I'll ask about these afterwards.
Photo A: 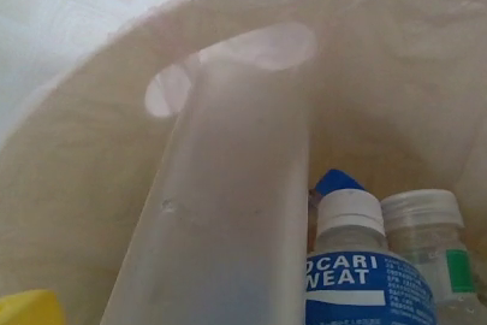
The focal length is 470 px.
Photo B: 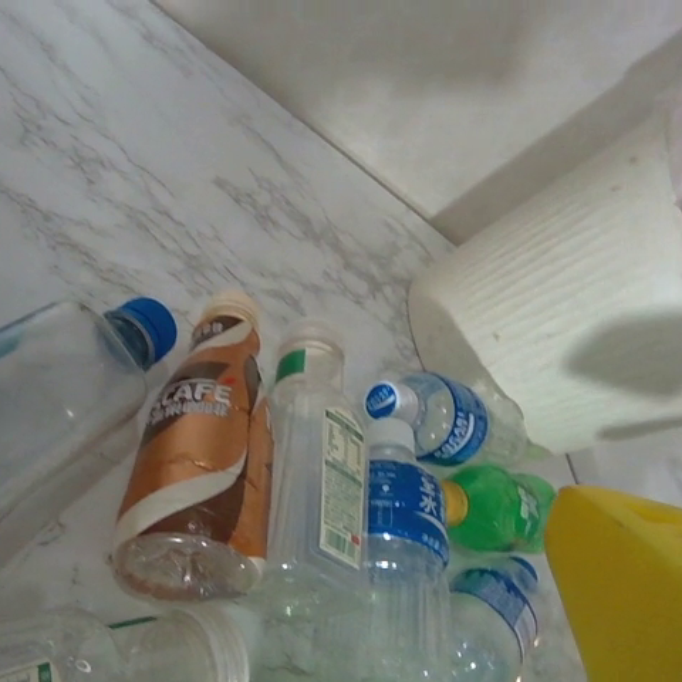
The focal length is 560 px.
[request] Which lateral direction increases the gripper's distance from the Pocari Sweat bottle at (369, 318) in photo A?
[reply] left
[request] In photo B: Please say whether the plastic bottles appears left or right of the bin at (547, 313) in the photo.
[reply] left
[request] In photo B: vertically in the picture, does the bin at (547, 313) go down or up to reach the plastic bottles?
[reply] down
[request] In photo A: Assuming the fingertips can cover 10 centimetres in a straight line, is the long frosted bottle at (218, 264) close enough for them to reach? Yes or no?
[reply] Yes
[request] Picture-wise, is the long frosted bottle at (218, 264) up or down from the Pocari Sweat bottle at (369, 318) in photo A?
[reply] up
